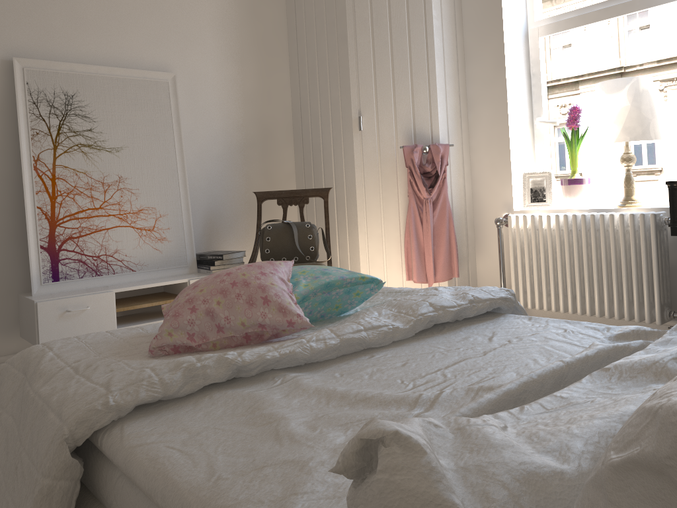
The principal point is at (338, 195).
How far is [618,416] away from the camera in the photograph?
676mm

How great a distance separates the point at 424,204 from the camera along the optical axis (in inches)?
135

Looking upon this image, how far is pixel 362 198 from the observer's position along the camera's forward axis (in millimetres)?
3515

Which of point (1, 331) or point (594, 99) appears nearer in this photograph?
point (1, 331)

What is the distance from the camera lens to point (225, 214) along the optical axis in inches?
143

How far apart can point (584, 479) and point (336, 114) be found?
3181mm

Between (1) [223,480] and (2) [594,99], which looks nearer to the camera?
(1) [223,480]

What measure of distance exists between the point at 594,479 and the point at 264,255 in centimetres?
281

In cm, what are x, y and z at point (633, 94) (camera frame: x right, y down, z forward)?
(145, -49, 287)

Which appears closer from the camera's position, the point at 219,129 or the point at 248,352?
the point at 248,352

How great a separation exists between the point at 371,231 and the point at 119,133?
153cm

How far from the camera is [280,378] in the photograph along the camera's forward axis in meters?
1.13

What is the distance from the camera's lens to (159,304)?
9.81 ft

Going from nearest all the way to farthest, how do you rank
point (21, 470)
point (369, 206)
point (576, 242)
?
point (21, 470)
point (576, 242)
point (369, 206)

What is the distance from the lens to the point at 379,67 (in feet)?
11.5

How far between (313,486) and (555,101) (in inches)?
126

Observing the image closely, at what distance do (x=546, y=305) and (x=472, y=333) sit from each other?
187cm

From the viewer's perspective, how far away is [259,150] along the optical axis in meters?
3.80

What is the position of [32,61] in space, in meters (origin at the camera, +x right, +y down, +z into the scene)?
(-1.53, -0.67, 2.91)

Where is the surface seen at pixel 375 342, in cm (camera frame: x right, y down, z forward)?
(8, 33, 133)

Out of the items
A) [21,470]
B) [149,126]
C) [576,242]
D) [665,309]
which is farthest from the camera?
[149,126]

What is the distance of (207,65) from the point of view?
3.58 metres

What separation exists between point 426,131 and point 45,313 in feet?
7.31
